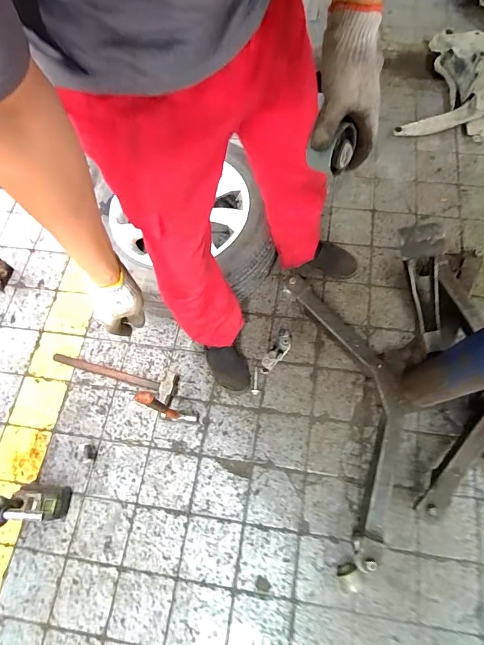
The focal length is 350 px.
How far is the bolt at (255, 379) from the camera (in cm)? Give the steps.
Edges: (258, 367), (254, 395)
Physical size ≈ 8.7 cm
Size in pixels = √((258 - 254)² + (395 - 367)²) = 28 px
Depth = focal length × physical size / size in pixels = 350 × 8.7 / 28 = 108.7 cm
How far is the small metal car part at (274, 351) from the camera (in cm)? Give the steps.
Edges: (289, 330), (263, 373)
Physical size ≈ 15.7 cm
Size in pixels = √((289 - 263)² + (373 - 330)²) = 50 px
Depth = focal length × physical size / size in pixels = 350 × 15.7 / 50 = 109.9 cm
